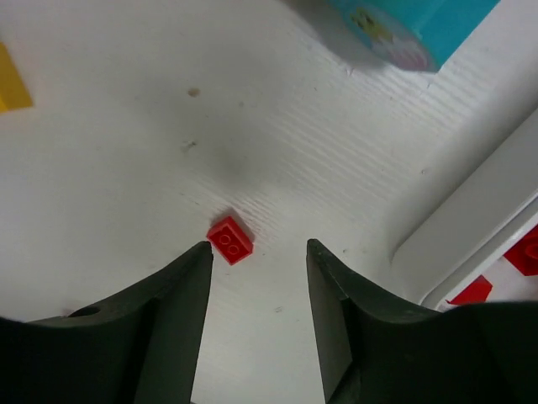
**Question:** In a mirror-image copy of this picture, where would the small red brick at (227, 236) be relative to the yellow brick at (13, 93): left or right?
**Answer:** Left.

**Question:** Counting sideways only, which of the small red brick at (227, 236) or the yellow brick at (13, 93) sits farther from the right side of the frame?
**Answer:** The yellow brick.

